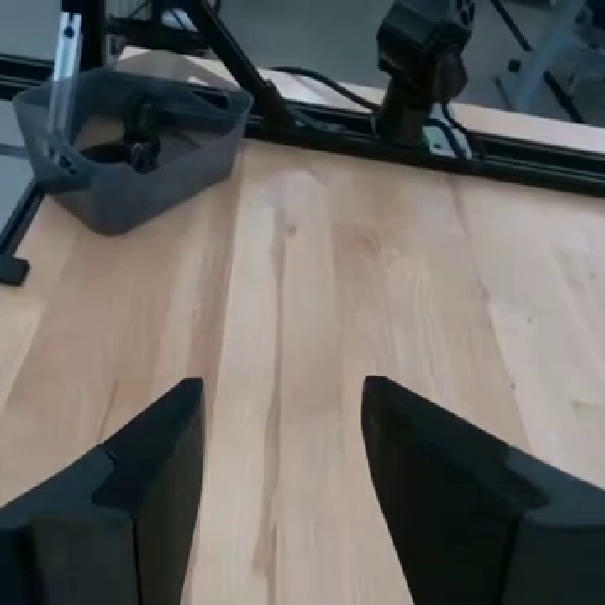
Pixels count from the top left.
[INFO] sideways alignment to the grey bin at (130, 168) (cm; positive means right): -9.0
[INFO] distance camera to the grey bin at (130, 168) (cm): 43.8
